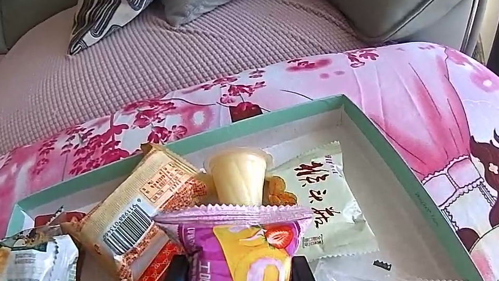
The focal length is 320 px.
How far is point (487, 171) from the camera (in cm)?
20.1
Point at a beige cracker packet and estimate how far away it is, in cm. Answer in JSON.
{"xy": [145, 208], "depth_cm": 19.3}
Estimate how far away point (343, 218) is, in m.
0.19
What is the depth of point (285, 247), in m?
0.11
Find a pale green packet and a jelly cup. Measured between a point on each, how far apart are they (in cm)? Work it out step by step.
Pale green packet: at (323, 208), depth: about 19.3 cm
Jelly cup: at (234, 176), depth: about 20.3 cm
Offset in the image plane: about 5.8 cm
Depth offset = 20.3 - 19.3 = 1.0 cm
Distance = sqrt(offset in the image plane^2 + depth offset^2) = sqrt(5.8^2 + 1.0^2) = 5.9 cm
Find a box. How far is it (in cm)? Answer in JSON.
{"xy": [412, 176], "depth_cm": 18.5}
